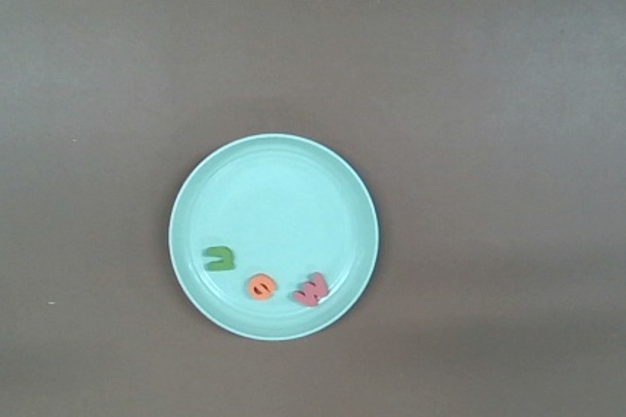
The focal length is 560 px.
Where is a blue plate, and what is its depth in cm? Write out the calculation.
Position in the image: (272, 202)
Edges: (169, 236), (378, 236)
Apparent size = 378 − 169 = 209 px
Physical size ≈ 19.9 cm
Depth = focal length × physical size / apparent size = 560 × 19.9 / 209 = 53.3 cm
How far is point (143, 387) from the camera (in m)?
0.58
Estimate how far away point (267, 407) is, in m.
0.59
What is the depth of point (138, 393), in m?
0.58
